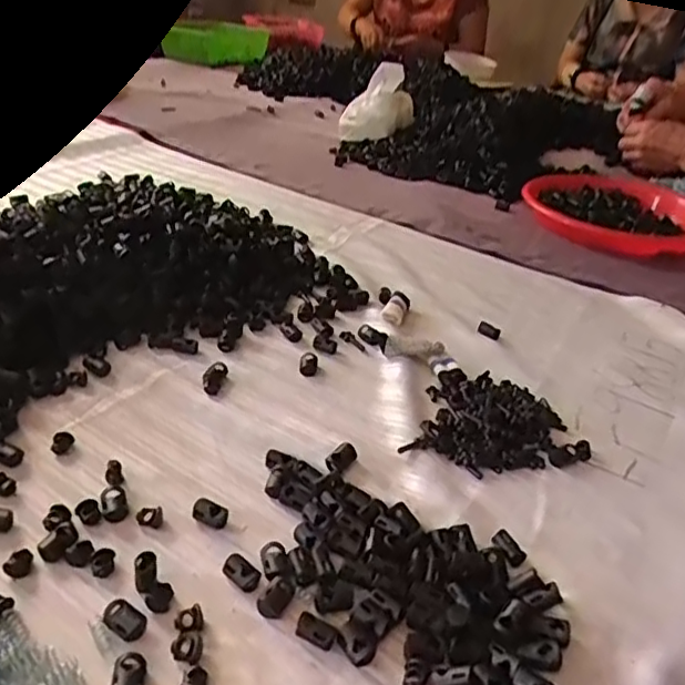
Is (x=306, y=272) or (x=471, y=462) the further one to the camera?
(x=306, y=272)

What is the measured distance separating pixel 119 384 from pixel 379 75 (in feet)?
2.405

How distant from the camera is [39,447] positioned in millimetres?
405

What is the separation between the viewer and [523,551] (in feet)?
1.197

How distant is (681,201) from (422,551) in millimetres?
525

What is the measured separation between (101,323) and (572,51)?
112.2 centimetres

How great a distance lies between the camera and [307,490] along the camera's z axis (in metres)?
0.393

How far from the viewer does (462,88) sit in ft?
3.712

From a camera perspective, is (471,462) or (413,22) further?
(413,22)

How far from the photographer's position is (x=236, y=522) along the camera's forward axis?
0.376 m

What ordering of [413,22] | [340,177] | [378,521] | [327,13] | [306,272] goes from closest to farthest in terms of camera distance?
1. [378,521]
2. [306,272]
3. [340,177]
4. [413,22]
5. [327,13]

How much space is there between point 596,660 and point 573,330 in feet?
1.009

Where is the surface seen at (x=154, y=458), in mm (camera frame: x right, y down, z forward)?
(-120, 74, 411)

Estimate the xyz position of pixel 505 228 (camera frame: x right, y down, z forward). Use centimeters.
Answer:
(18.5, -12.9, 73.0)

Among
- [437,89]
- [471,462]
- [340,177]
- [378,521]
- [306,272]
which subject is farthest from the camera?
[437,89]

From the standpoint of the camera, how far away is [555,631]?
32.0cm

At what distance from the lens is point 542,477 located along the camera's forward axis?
0.422 meters

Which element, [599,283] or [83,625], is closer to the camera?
[83,625]

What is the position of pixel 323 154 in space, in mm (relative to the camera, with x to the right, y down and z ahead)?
(-29, -278, 953)

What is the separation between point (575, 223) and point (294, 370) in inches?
14.90

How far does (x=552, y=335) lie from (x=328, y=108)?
2.422ft

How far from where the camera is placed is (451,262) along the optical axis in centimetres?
67.2

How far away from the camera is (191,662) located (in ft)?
0.982
